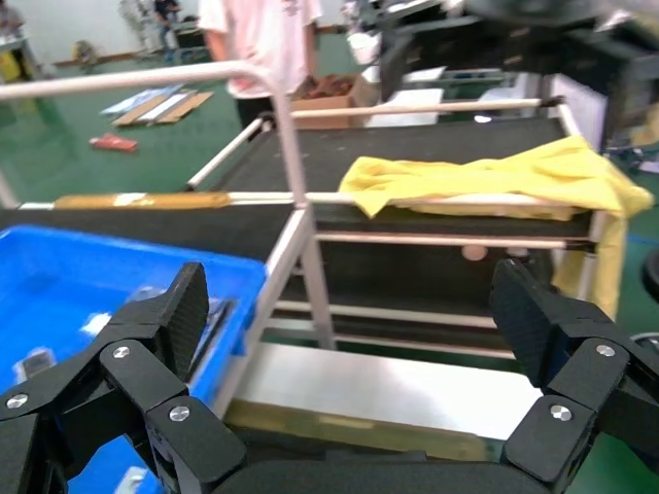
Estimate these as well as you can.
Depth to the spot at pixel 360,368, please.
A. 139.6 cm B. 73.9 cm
B
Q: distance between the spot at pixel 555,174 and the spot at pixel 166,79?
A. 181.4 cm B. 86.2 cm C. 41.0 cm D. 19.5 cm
B
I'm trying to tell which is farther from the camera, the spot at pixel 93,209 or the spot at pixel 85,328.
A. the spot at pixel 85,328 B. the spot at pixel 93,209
B
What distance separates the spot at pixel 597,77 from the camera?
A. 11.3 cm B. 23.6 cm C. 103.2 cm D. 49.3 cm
B
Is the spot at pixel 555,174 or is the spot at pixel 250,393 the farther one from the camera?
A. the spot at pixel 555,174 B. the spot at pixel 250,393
A
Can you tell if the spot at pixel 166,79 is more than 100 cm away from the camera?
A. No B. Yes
A
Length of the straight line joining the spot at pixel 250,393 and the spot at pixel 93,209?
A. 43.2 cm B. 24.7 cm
A
